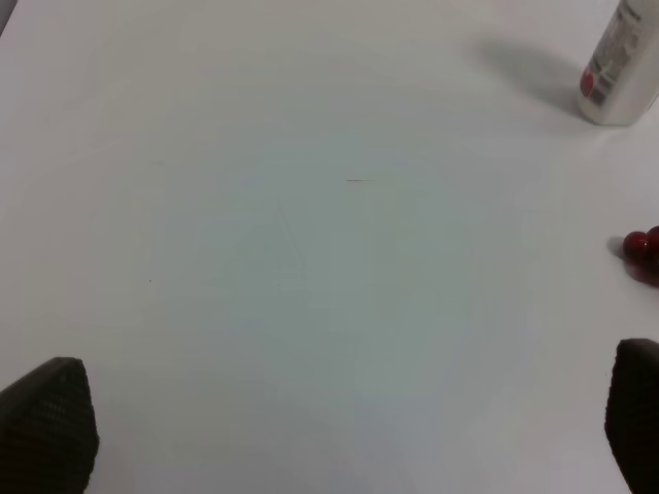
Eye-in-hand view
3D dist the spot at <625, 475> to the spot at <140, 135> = 40.6 cm.
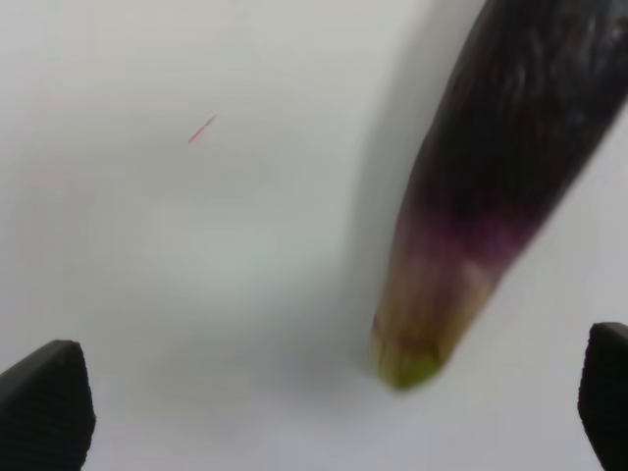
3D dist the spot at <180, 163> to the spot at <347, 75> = 6.0 cm.
